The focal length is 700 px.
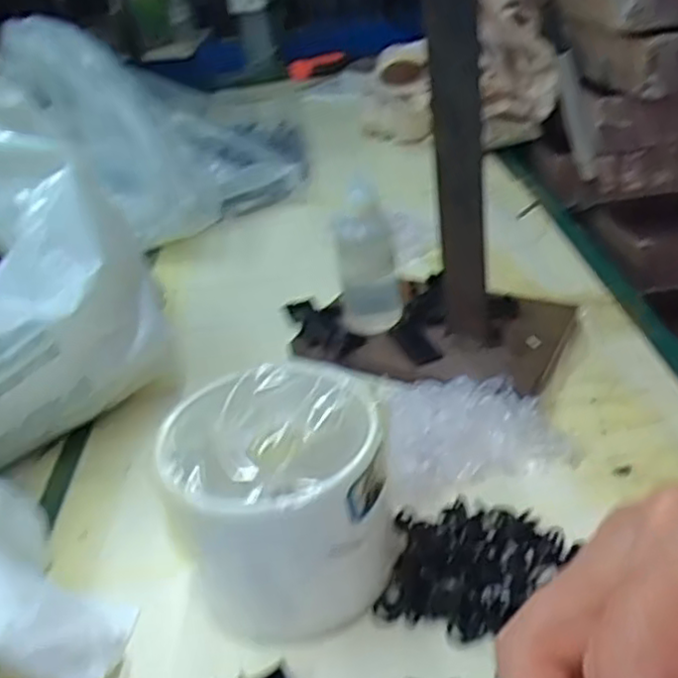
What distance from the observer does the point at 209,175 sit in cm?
59.3

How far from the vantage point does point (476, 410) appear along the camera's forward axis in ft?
1.150

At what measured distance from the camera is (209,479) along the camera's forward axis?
0.805 ft

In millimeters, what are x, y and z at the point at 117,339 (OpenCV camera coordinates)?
(-114, 0, 360)

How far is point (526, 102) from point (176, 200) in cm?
35.4

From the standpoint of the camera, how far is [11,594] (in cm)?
25.7

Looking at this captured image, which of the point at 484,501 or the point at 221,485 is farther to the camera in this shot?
the point at 484,501

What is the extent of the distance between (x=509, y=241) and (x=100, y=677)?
0.392 m

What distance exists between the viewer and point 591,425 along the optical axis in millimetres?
349

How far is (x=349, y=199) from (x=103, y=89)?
0.238m

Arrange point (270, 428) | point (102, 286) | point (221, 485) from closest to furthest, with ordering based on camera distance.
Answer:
1. point (221, 485)
2. point (270, 428)
3. point (102, 286)

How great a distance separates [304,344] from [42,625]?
0.221m

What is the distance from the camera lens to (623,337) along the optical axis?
40.6 centimetres

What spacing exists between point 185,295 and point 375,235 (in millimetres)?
183

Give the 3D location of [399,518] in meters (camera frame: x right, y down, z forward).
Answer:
(0.027, 0.079, 0.306)

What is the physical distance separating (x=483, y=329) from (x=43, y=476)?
0.255 metres

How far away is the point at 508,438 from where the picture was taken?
1.109 feet

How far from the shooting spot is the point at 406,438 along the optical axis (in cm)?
33.5

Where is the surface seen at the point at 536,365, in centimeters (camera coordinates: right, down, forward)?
(10.8, 1.4, 38.4)

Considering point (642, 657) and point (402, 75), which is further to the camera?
point (402, 75)

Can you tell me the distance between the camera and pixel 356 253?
39.6 cm

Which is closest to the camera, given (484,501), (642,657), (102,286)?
(642,657)

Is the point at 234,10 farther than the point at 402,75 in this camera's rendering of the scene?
Yes
